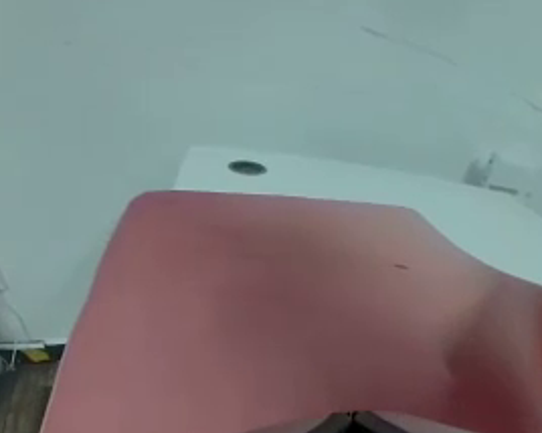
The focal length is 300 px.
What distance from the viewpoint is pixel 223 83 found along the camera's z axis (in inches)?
27.64

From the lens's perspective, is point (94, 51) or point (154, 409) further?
point (94, 51)

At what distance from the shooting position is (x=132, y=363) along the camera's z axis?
192 mm

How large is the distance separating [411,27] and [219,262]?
2.605ft

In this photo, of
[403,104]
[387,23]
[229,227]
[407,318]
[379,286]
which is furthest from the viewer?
[403,104]

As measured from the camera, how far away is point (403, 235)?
39.6 cm

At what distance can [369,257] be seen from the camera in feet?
1.093

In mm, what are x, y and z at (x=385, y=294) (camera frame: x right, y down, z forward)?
(111, 76, 278)

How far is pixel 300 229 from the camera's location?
37.2cm

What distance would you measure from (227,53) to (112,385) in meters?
0.681

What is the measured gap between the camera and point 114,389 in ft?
0.567

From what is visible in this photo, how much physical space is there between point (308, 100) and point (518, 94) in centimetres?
78.3

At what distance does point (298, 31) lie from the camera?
0.675 metres

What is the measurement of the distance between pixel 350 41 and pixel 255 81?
253 millimetres

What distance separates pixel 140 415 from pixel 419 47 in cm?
94.5

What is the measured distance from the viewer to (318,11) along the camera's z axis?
0.659 metres

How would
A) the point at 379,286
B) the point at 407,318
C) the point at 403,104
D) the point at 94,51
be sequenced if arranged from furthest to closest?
the point at 403,104 > the point at 94,51 > the point at 379,286 > the point at 407,318

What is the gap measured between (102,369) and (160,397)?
48 mm

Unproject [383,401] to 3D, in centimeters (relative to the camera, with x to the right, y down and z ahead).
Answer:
(7.3, 12.7, 17.4)

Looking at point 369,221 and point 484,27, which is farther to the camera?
point 484,27

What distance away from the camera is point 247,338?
219 mm

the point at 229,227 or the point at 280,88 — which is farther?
the point at 280,88

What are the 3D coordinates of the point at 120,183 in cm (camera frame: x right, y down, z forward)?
(-36.9, -8.7, 75.1)
